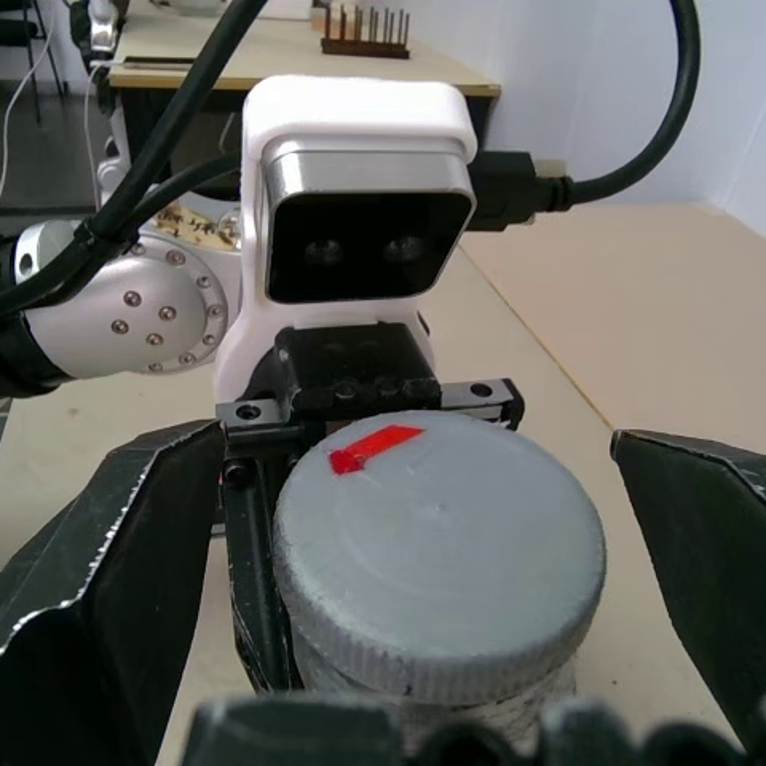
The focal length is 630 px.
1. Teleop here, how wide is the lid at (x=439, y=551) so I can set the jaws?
4.3 centimeters
